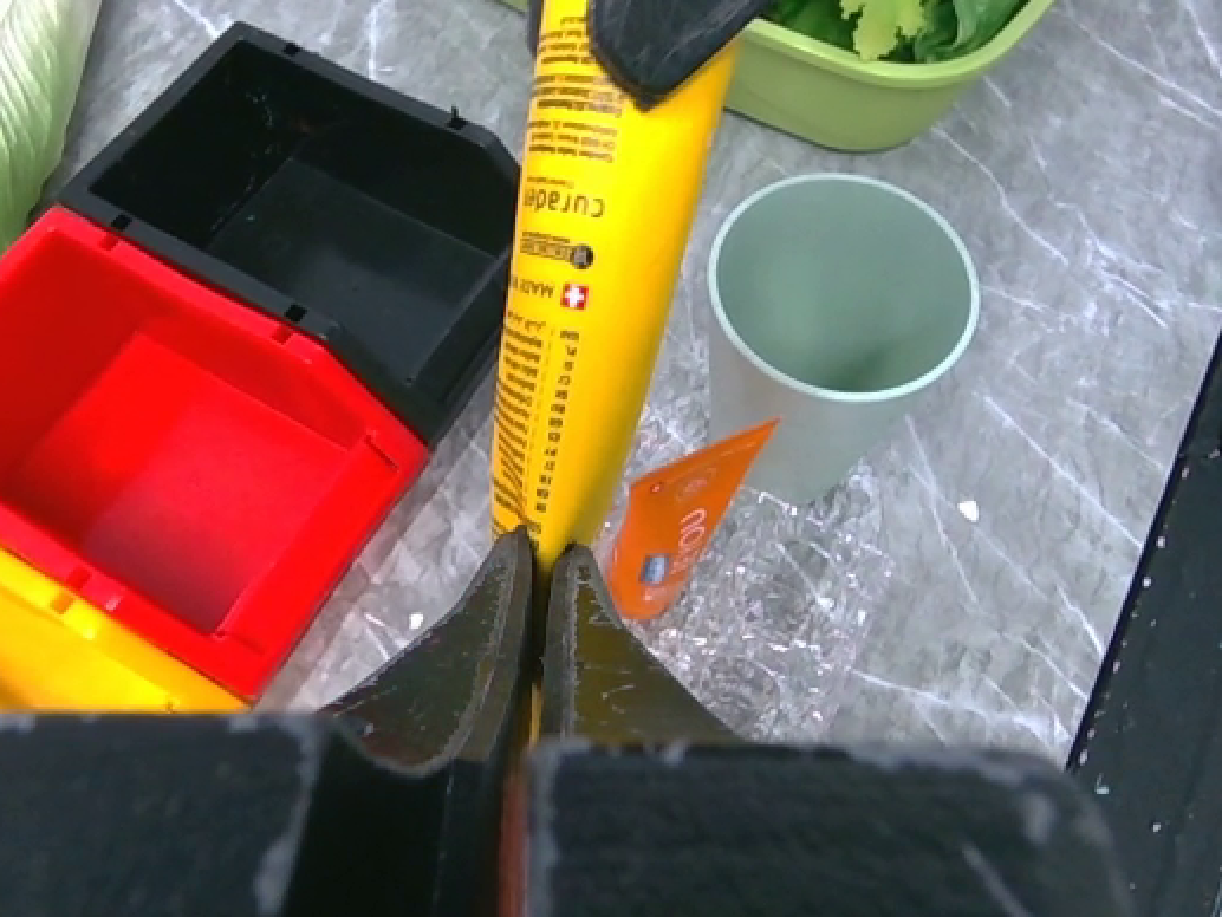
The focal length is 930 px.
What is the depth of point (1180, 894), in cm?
34.0
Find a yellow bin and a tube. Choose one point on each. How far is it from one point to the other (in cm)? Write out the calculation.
Yellow bin: at (22, 639), depth ≈ 37.8 cm
Tube: at (611, 178), depth ≈ 12.7 cm
Difference in the image plane ≈ 26.3 cm
Depth difference = 37.8 - 12.7 = 25.1 cm
Straight-line distance = √(difference in the image plane² + depth difference²) = √(26.3² + 25.1²) = 36.4 cm
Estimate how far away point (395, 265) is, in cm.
45.4
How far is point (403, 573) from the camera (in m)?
0.395
